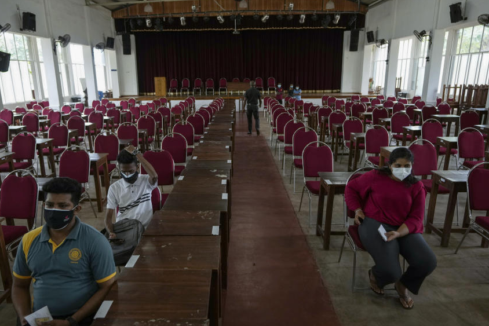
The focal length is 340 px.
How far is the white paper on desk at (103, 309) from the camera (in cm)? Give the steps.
Endpoints: (94, 318), (113, 301)
Actual size ≈ 13.2 cm
Size in the image = √((113 − 94)² + (318 − 301)²) = 25 px
Depth = focal length × actual size ÷ size in the image = 340 × 13.2 ÷ 25 = 179.5 cm
